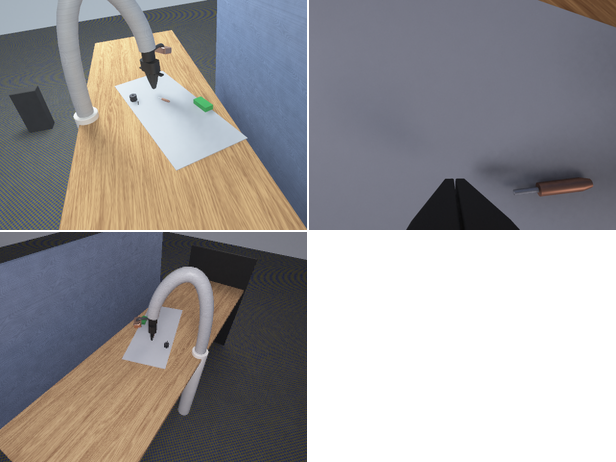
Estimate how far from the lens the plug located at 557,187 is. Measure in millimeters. 159 mm
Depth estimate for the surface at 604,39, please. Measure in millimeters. 147 mm
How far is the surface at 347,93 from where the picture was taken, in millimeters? 135 mm
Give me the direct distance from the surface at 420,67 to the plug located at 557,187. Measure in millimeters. 122 mm
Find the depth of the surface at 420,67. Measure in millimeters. 137 mm
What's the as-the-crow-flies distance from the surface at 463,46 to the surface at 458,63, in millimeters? 11 mm
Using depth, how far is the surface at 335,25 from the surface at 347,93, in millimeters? 41 mm
